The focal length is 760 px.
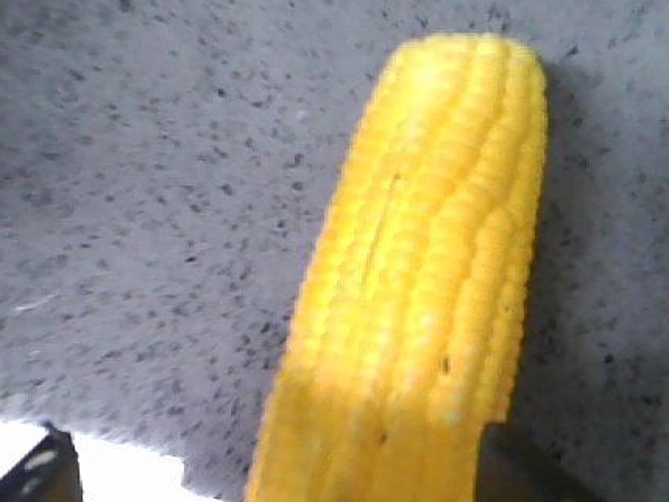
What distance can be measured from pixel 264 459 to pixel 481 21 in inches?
5.06

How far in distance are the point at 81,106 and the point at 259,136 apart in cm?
5.2

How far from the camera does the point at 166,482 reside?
19.6 cm

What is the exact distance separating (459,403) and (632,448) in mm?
65

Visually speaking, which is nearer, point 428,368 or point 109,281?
point 428,368

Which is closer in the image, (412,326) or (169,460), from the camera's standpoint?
(412,326)

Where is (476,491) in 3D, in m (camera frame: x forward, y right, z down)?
(0.108, 0.020, 0.034)

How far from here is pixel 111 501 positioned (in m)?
0.195

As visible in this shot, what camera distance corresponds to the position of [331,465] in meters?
0.149

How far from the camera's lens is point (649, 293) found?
19.7 cm

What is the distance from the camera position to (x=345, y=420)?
151 millimetres

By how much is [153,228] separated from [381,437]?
0.303 feet

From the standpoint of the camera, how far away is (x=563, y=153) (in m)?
0.204

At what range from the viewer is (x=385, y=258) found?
0.514 ft

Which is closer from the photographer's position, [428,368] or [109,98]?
[428,368]

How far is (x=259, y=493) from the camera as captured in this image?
16.0 cm

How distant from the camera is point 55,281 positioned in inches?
8.07

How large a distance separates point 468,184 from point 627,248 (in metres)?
0.063

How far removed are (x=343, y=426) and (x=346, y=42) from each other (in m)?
0.110

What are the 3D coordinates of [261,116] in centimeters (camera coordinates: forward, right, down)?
(21.0, -2.0, -3.7)

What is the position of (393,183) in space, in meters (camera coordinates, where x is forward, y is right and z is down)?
(0.160, 0.012, -0.014)
